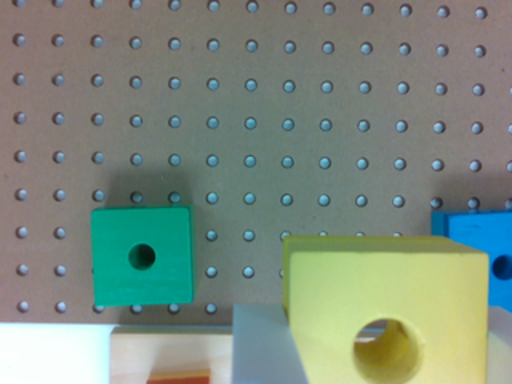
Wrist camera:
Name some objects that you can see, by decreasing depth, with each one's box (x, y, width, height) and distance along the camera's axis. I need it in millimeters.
1. green wooden block: [91, 206, 104, 100]; 322 mm
2. blue wooden block: [432, 210, 80, 102]; 310 mm

